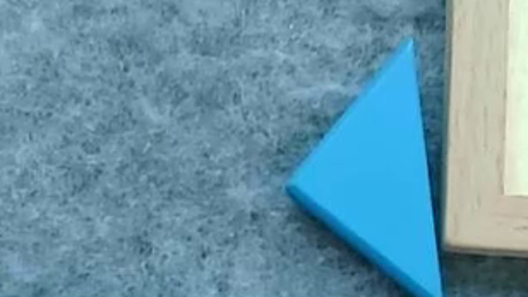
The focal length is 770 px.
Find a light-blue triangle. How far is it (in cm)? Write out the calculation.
Pixel: (379, 179)
Opposite edges: (288, 190), (430, 175)
Size in pixels = sqrt((430 - 288)**2 + (190 - 175)**2) = 143 px
Physical size ~ 2.3 cm
Distance = focal length * physical size / size in pixels = 770 * 2.3 / 143 = 12.4 cm
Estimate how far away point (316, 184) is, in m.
0.128
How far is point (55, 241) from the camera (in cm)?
13.9
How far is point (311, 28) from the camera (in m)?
0.140
